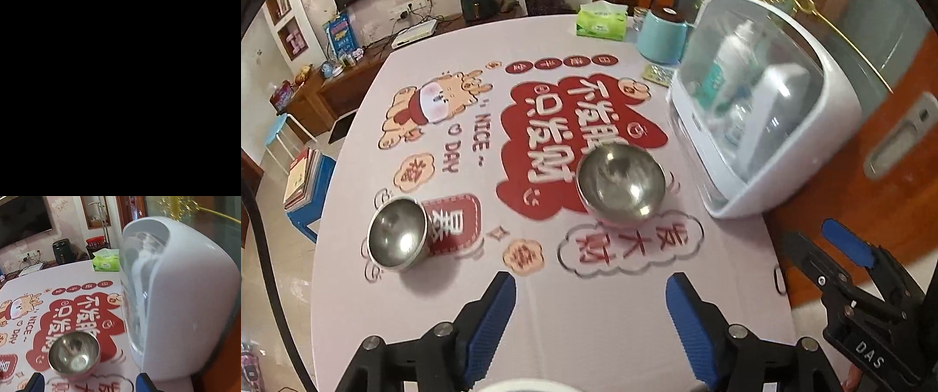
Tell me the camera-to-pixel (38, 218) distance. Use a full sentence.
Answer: Pixel (38, 218) has a depth from the camera of 1.698 m.
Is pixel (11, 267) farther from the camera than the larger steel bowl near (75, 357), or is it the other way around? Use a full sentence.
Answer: Between pixel (11, 267) and the larger steel bowl near (75, 357), the one lying at greater depth is pixel (11, 267).
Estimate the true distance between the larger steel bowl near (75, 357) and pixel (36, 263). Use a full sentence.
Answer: The Euclidean distance from the larger steel bowl near (75, 357) to pixel (36, 263) measures 2.145 m.
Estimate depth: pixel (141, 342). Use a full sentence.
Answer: Seen from the camera, pixel (141, 342) lies at a depth of 0.258 m.
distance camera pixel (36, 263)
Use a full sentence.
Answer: Pixel (36, 263) is at a depth of 2.071 m.
